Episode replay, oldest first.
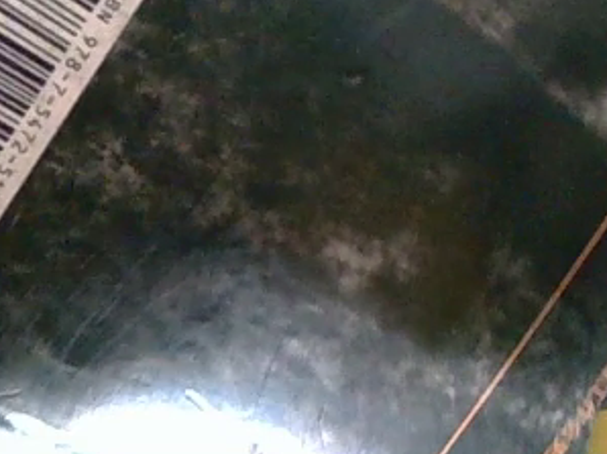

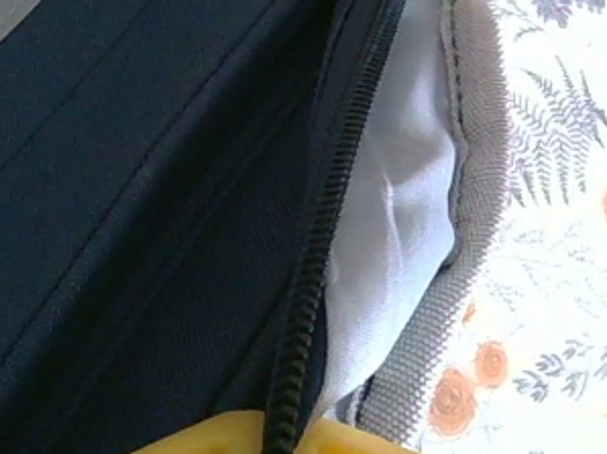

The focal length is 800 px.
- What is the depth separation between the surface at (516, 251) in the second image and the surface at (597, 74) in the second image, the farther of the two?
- Roughly 82 mm farther from the camera.
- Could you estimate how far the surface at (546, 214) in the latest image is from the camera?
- 531 mm, roughly.
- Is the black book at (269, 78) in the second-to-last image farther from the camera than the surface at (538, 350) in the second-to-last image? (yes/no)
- No.
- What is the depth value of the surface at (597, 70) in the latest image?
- That's 592 mm.
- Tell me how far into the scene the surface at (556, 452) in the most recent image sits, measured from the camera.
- 499 mm.
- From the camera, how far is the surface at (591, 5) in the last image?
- 603 mm from the camera.
